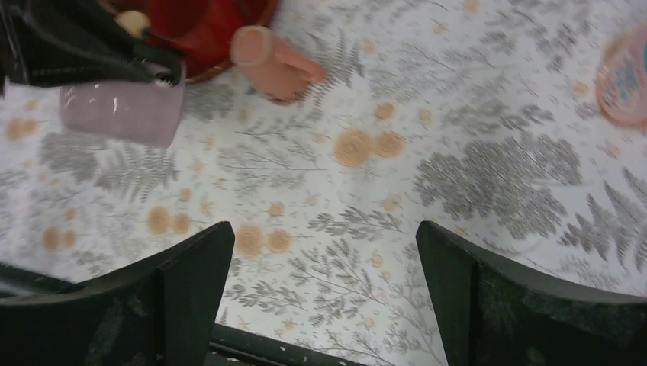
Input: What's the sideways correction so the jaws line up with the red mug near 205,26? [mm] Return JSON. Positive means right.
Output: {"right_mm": -134}
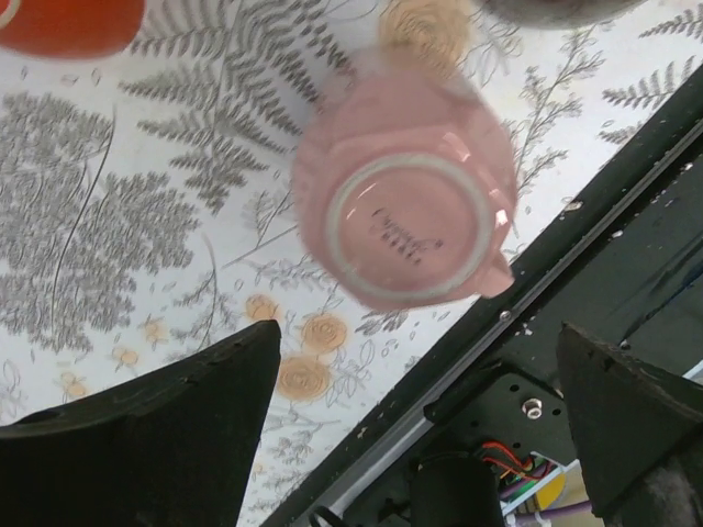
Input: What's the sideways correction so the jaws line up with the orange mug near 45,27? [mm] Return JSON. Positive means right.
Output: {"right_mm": -129}
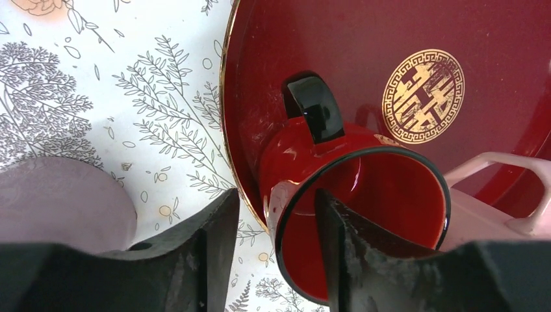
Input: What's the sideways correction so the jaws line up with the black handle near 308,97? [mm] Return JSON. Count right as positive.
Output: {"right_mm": 14}
